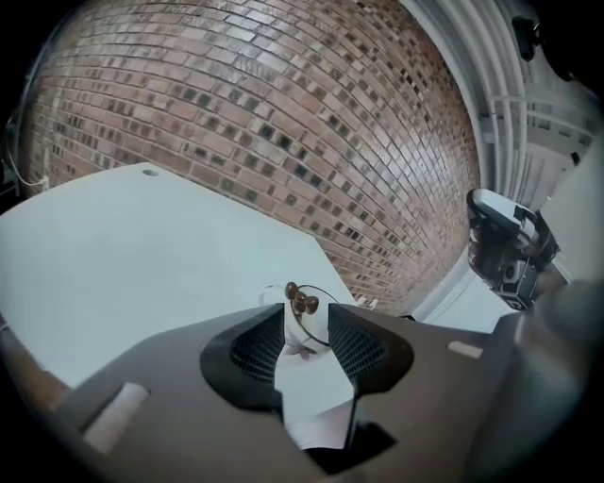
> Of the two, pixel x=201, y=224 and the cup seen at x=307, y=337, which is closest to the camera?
Measured from the camera, the closer of pixel x=201, y=224 and the cup seen at x=307, y=337 is the cup seen at x=307, y=337.
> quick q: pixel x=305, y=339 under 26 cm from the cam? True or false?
True
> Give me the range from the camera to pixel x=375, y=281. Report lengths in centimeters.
The range from the camera to pixel x=375, y=281 is 112.0 cm.
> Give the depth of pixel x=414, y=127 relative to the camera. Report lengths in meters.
Pixel x=414, y=127 lies at roughly 0.537 m from the camera.
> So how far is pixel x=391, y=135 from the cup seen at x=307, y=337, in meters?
In the real scene, pixel x=391, y=135 and the cup seen at x=307, y=337 are separated by 0.846 m, point to point.
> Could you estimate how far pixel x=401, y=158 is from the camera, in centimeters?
From the lens, pixel x=401, y=158 is about 61.3 cm away.
